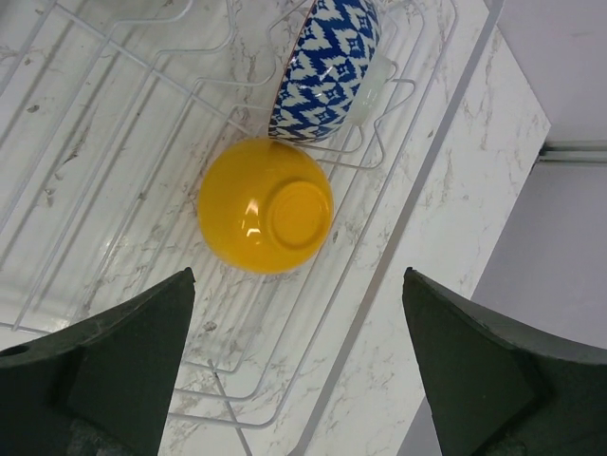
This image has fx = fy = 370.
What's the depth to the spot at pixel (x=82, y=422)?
roughly 0.075m
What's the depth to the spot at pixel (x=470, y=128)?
roughly 0.473m
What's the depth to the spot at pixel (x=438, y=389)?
roughly 0.111m
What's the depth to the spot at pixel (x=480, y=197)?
roughly 0.511m
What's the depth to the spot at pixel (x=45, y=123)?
roughly 0.240m
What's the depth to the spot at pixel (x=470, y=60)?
roughly 0.450m
